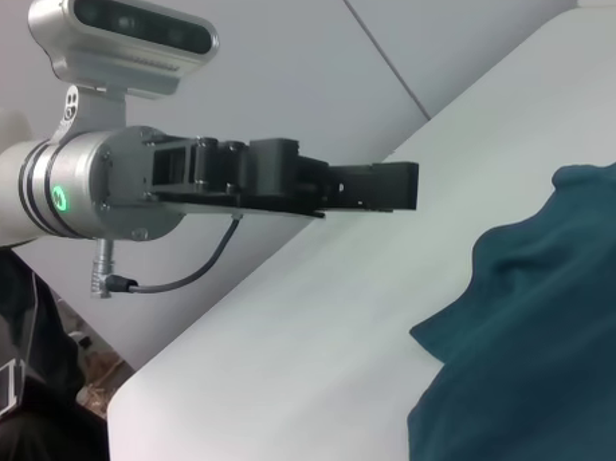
[INFO] deeper object, the point at (352, 161) vs the point at (404, 337): The point at (352, 161)
[INFO] sensor-to-point at (460, 15) distance: 85 cm
[INFO] the point at (299, 126) distance to camera: 84 cm
[INFO] the point at (514, 39) farther than the point at (254, 312) by: 14 cm
[INFO] the point at (352, 161) ↔ the point at (460, 15) distance: 19 cm
[INFO] measured depth of the point at (424, 3): 84 cm
